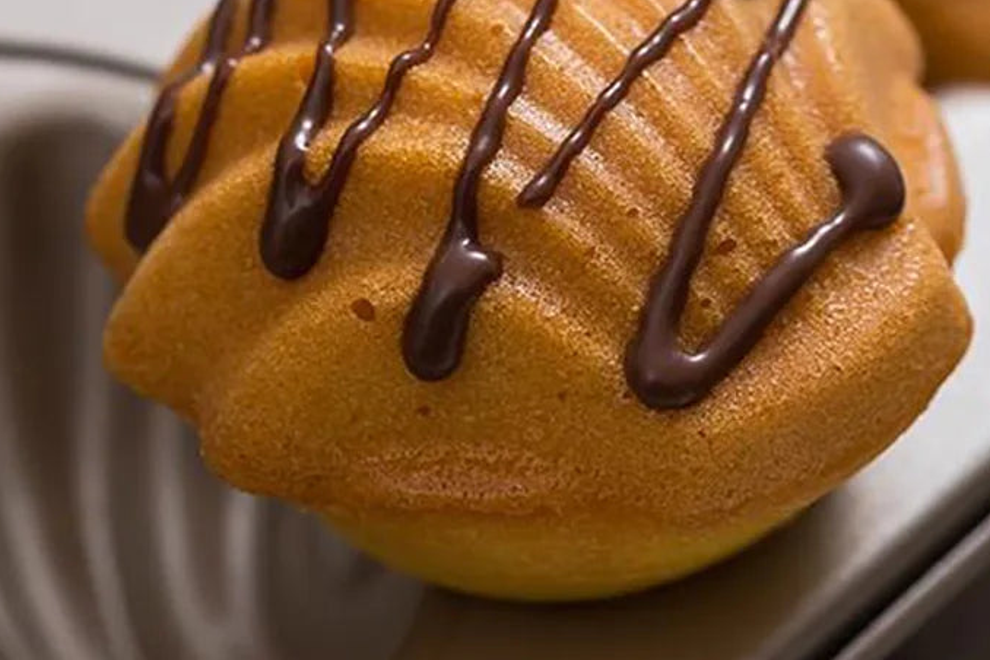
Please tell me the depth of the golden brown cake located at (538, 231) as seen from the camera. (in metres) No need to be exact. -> 0.30 m.
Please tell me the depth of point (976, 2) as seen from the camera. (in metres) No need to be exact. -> 0.37 m.
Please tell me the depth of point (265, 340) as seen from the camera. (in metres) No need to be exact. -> 0.31 m.
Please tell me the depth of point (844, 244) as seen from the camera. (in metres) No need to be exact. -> 0.30 m.
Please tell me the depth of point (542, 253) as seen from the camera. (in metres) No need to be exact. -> 0.30 m.
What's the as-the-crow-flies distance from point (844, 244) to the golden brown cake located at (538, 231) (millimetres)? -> 23 mm.
